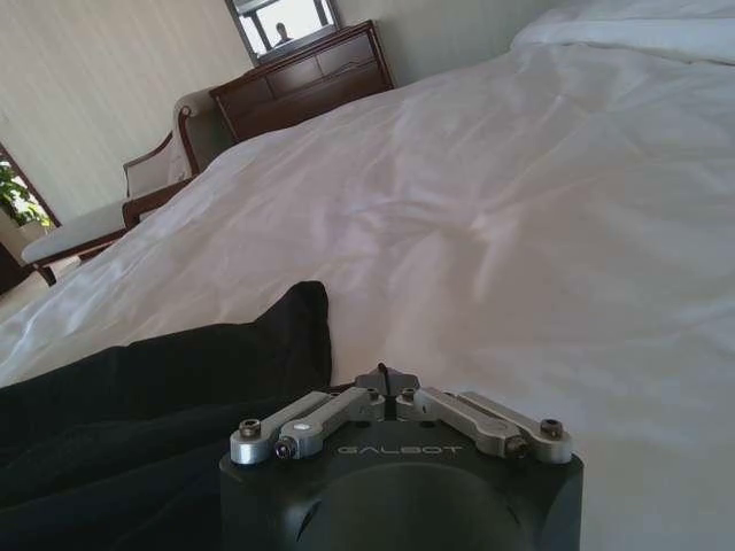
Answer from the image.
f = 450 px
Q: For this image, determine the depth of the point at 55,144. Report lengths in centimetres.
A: 373.5cm
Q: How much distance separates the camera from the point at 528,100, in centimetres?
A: 67.7cm
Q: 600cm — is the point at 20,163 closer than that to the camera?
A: Yep
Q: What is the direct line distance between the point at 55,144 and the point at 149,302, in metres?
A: 4.113m
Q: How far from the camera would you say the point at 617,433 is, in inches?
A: 7.9in
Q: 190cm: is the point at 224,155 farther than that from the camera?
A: Nope
